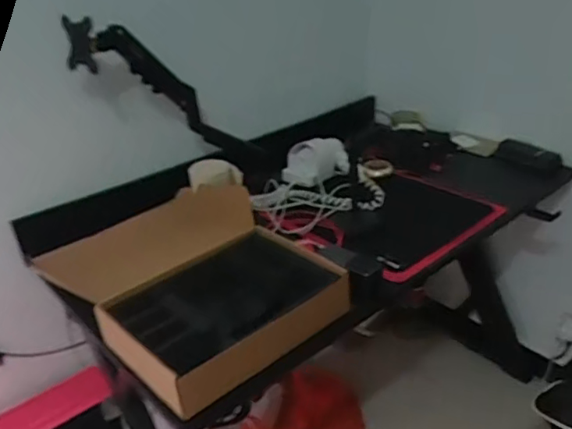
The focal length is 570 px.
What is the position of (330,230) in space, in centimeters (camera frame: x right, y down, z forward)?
(10.0, 3.6, 128.1)

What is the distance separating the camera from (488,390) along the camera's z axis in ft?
6.045

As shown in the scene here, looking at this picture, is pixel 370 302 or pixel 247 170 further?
pixel 247 170

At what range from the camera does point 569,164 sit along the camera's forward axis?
64.93 inches

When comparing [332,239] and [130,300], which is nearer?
[130,300]

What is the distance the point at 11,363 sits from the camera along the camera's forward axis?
145.1 cm

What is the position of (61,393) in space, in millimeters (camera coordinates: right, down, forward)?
(-571, 456, 1467)

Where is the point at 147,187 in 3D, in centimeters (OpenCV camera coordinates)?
(-34.4, -6.7, 144.1)

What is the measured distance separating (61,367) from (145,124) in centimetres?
67.8

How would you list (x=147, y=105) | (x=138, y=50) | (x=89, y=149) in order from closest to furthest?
(x=138, y=50), (x=147, y=105), (x=89, y=149)

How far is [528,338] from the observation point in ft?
6.046

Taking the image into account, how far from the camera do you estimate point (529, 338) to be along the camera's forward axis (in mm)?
1842

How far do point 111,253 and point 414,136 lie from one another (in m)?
0.899

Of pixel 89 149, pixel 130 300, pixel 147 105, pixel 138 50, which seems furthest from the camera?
pixel 89 149

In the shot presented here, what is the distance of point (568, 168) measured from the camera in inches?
65.76

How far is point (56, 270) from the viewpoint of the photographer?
1407 mm

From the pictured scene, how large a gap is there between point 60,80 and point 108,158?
0.237 metres

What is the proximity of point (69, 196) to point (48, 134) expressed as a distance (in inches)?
7.55

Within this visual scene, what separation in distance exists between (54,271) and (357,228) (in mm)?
753

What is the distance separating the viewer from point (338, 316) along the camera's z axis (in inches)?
40.32

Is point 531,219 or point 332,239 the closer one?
point 332,239

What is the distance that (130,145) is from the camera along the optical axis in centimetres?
149.2

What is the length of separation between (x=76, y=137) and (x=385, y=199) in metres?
0.806
